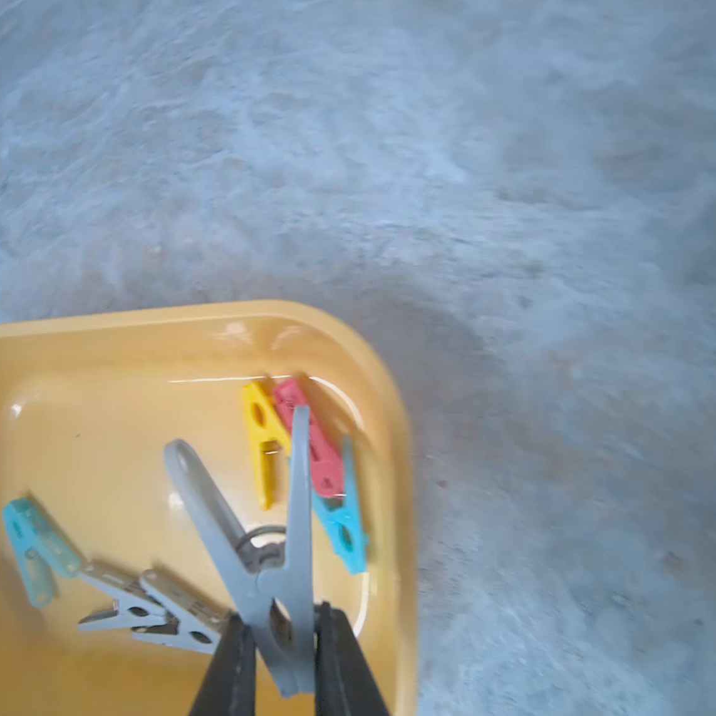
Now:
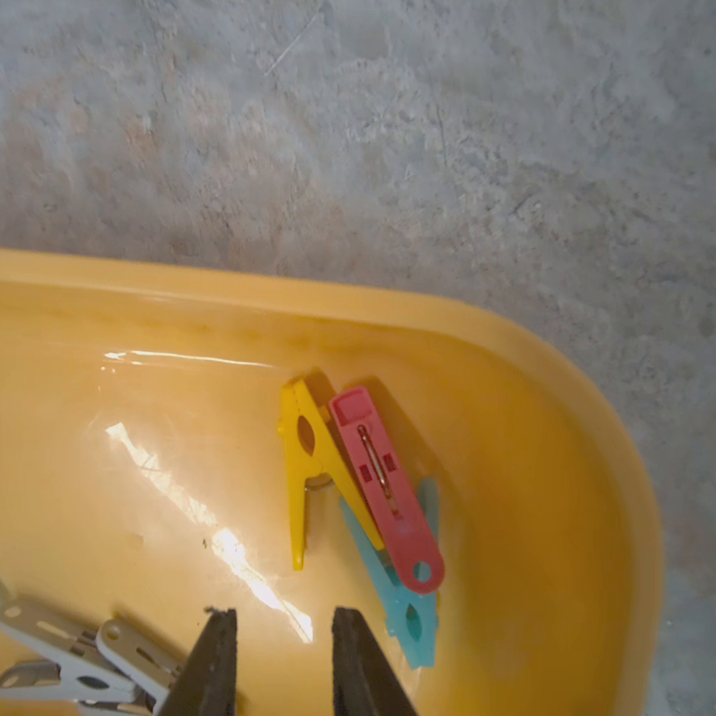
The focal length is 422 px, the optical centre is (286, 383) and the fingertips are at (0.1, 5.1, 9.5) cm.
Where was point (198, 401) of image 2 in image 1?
[195, 407]
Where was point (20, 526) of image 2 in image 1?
[93, 509]
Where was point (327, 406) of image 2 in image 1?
[272, 394]
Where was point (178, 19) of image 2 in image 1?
[171, 191]
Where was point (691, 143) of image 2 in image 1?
[482, 191]
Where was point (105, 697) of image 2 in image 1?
[147, 622]
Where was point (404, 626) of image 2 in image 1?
[340, 541]
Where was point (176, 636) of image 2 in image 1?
[193, 576]
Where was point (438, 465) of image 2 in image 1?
[352, 425]
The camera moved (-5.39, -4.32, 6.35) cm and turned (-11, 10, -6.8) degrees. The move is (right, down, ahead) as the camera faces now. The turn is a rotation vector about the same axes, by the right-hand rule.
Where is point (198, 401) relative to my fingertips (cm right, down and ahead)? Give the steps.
Same point in image 1: (195, 407)
Lens distortion: small
Without the rotation = (195, 407) rotated by (11, -10, 6.8) degrees = (115, 308)
Parallax in y = 308 - 401 = -93 px
Pixels from centre = 308 - 383 = -75 px
Depth = (focal length · move down - pixels from centre · move ahead) / parallax = (422 · (-4.32) - (-75) · 6.35) / (-93) = (-1823.04 - (-476.25)) / (-93) = -1346.79 / (-93) = 14.5 cm
Right of the camera = (x - centre x) · depth / focal length = (198 - 286) · 14.5 / 422 = -3.0 cm
Down from the camera = (y - centre y) · depth / focal length = (401 - 383) · 14.5 / 422 = 0.6 cm
Offset = (right, down, depth) - fingertips = (-3.0, 0.6, 14.5) - (0.1, 5.1, 9.5) = (-3.1, -4.5, 5.0) cm
Between the fingers? no
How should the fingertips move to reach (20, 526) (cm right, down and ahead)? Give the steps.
Same point in image 1: (93, 509)
Lens distortion: small
Without the rotation = (93, 509) rotated by (11, -10, 6.8) degrees = (-6, 403)
Parallax in y = 403 - 526 = -123 px
Pixels from centre = 403 - 383 = 20 px
Depth = (focal length · move down - pixels from centre · move ahead) / parallax = (422 · (-4.32) - 20 · 6.35) / (-123) = (-1823.04 - 127) / (-123) = -1950.04 / (-123) = 15.9 cm
Right of the camera ≈ -10.0 cm
Down from the camera ≈ 5.0 cm
Offset = (right, down, depth) - fingertips = (-10.0, 5.0, 15.9) - (0.1, 5.1, 9.5) = (-10.1, -0.1, 6.4) cm
Between the fingers? no
